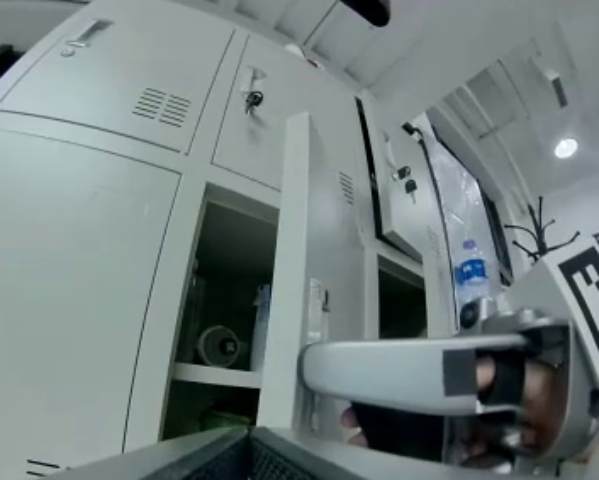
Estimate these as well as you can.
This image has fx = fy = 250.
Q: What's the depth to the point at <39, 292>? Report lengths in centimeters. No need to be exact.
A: 15
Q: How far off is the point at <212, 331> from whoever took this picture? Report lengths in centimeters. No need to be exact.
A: 43
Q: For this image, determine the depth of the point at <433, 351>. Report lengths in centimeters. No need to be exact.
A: 9
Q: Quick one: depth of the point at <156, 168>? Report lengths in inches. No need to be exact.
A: 10
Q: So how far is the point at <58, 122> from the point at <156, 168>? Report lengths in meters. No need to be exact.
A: 0.14
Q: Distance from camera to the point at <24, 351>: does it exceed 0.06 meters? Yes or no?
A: Yes
